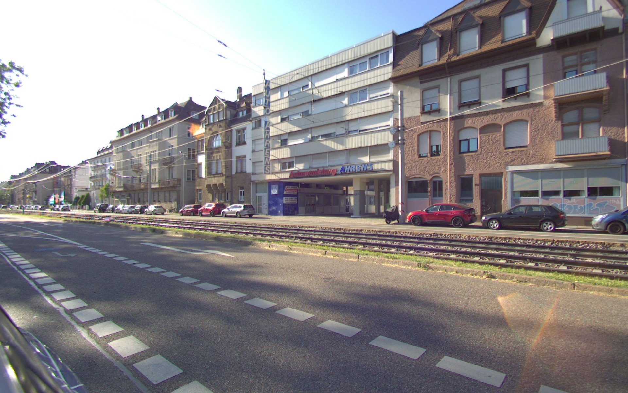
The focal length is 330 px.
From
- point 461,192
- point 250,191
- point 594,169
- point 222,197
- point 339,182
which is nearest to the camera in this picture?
point 594,169

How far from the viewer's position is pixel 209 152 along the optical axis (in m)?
46.5

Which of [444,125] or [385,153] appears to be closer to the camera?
[444,125]

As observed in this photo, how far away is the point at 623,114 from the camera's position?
18.6 meters

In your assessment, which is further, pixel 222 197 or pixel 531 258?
pixel 222 197

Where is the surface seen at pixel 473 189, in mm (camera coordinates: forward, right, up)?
(24133, 12134, 392)

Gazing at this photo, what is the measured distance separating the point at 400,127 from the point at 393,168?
187 inches

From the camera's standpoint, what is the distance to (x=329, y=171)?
32.5 metres

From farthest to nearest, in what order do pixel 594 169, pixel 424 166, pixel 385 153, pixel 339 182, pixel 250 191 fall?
pixel 250 191 > pixel 339 182 > pixel 385 153 > pixel 424 166 > pixel 594 169

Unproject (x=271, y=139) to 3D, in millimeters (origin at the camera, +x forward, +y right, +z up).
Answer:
(38900, -4450, 6489)

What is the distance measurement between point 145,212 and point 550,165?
5225 centimetres

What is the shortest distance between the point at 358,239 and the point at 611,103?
58.3 ft

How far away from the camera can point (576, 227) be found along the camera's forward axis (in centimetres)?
1946

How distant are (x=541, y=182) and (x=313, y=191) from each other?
2471cm

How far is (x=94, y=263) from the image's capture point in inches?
310

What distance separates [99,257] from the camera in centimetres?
867

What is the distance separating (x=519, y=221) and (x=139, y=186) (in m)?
63.3

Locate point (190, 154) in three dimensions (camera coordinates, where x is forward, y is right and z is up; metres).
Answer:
(56.94, -20.70, 7.00)

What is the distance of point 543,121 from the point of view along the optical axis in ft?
69.4

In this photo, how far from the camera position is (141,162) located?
212ft

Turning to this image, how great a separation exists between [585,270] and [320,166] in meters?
27.2

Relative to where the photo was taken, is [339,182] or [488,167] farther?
[339,182]

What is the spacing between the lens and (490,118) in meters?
23.2
